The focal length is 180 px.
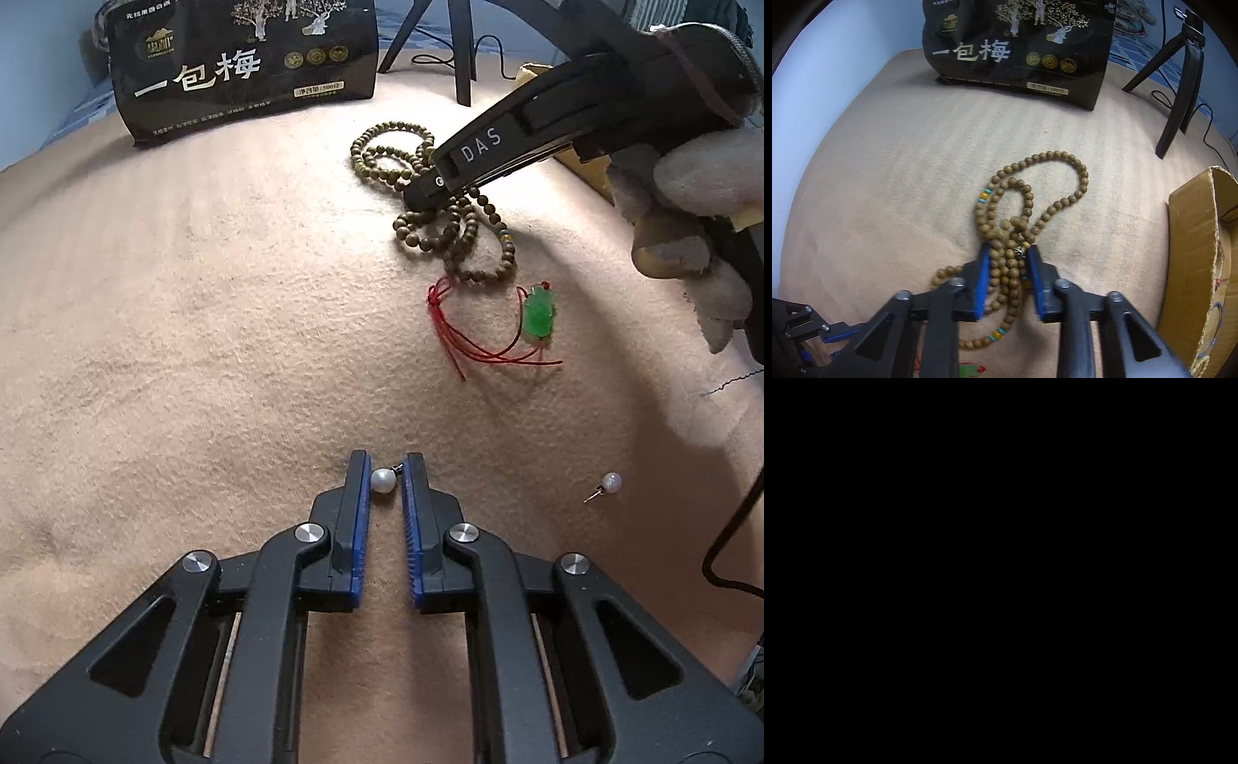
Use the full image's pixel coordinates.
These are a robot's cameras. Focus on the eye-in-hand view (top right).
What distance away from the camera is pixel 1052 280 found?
79 mm

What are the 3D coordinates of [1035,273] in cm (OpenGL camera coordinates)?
(1.4, -3.6, -8.4)

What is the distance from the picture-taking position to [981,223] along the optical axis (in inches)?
4.57

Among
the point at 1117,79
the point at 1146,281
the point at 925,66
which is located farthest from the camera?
the point at 925,66

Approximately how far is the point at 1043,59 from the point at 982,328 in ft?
0.784

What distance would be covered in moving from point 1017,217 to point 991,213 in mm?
17

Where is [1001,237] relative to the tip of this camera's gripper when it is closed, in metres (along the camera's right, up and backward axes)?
(-0.004, 0.014, 0.017)

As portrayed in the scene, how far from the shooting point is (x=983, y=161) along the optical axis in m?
0.141

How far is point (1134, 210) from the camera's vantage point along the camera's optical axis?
11.6cm

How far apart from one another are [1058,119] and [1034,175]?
7.2 cm

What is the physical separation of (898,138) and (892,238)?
0.114 meters

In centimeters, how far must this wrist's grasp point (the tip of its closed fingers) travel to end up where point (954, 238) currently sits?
4.1

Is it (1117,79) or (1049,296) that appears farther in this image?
(1117,79)

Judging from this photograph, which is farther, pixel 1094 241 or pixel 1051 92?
pixel 1051 92

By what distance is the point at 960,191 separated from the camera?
0.429ft

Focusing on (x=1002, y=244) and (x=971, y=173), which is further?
(x=971, y=173)

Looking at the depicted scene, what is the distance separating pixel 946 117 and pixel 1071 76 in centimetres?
14.0

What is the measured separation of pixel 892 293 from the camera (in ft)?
0.331

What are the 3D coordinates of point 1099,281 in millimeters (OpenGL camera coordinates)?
(61, -53, -98)

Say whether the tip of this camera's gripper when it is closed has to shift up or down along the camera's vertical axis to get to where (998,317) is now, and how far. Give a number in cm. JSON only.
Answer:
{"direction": "down", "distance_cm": 3.4}

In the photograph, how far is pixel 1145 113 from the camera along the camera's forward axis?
6.65 inches

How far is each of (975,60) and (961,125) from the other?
0.100 meters

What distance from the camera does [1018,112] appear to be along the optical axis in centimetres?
16.4

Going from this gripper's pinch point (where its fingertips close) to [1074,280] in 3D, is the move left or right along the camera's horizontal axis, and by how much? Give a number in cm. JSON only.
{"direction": "right", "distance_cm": 4.2}

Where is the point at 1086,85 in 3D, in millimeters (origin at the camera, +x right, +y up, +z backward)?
(83, 122, -144)

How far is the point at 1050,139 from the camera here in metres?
0.148

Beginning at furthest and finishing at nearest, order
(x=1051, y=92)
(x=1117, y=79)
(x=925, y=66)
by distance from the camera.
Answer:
(x=925, y=66) > (x=1117, y=79) > (x=1051, y=92)
